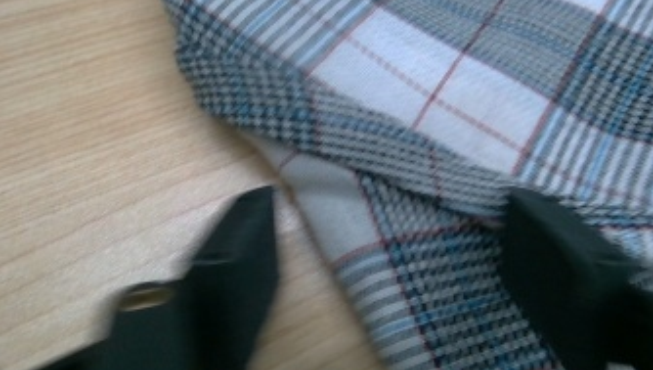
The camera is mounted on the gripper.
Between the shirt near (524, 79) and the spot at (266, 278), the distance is 9cm.
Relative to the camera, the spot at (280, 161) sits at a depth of 10cm.
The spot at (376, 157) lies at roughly 10cm from the camera.
